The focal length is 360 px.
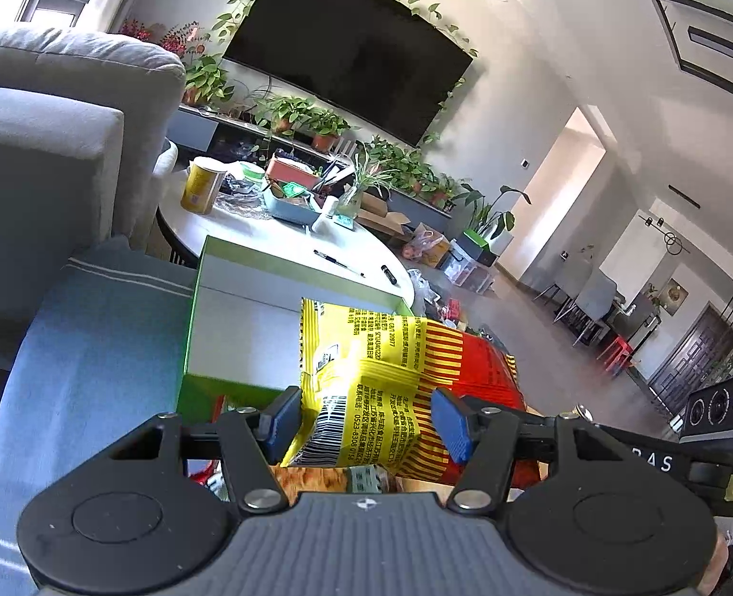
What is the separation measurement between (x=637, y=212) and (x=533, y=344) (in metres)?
3.250

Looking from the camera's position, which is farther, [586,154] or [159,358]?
[586,154]

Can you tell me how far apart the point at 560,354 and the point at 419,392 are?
11.110ft

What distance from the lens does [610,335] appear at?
3989 millimetres

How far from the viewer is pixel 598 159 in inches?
129.29

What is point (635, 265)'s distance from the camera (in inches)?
159.54

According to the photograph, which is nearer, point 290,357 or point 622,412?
point 290,357

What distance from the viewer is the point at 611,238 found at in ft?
13.964

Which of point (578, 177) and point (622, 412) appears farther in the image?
point (578, 177)

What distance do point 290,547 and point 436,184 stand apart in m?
2.757

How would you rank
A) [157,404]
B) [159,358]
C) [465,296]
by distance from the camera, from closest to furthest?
[157,404] < [159,358] < [465,296]

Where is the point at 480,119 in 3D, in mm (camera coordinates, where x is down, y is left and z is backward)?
(-1452, -924, -2566)

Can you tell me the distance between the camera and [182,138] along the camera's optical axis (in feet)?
5.572

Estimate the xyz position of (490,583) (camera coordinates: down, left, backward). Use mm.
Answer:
(45, -20, -41)

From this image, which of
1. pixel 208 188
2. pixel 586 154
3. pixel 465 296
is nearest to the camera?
pixel 208 188

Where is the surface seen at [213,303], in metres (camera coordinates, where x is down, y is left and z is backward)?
(0.005, 0.160, -0.353)

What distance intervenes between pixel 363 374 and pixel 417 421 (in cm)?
2.9

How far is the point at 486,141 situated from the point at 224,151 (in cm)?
207.6

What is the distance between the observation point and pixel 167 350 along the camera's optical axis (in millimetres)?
275

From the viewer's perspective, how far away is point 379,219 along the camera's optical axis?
89.56 inches

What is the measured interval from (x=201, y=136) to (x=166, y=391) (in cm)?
195.9

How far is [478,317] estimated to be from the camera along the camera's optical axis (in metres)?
2.511

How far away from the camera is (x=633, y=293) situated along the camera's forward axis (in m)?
4.054
